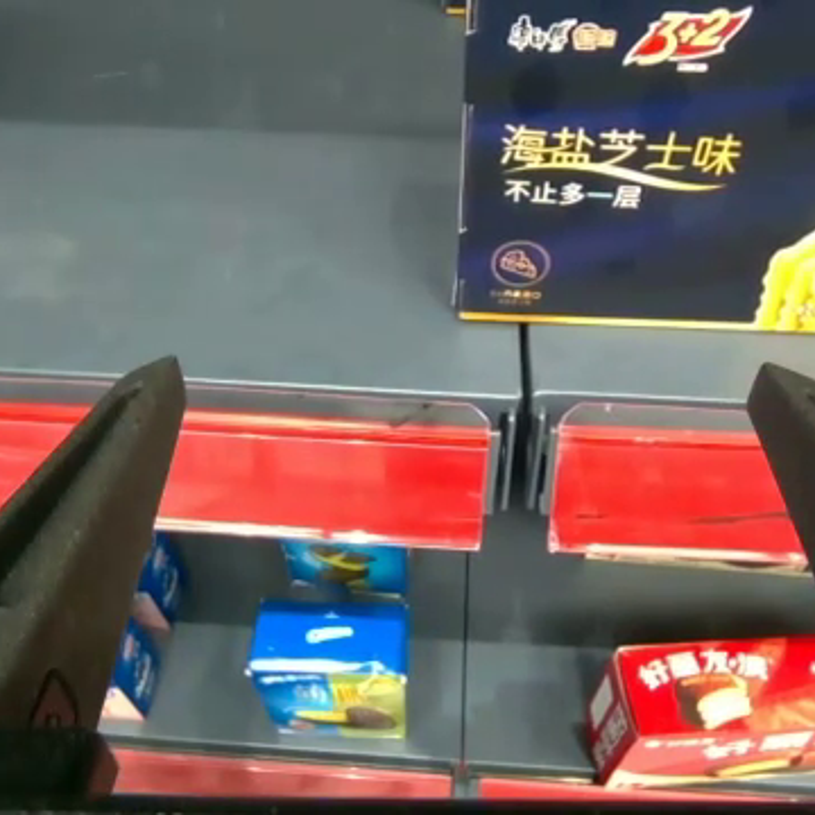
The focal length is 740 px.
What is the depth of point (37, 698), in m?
0.073
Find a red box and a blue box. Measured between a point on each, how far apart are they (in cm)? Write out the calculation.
Red box: at (727, 709), depth ≈ 44.5 cm
Blue box: at (329, 646), depth ≈ 44.9 cm
Offset in the image plane ≈ 24.4 cm
Depth offset = 44.9 − 44.5 = 0.4 cm
Distance = √(offset in the image plane² + depth offset²) = √(24.4² + 0.4²) = 24.4 cm
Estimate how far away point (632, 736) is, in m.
0.446
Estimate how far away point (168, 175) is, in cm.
28.5
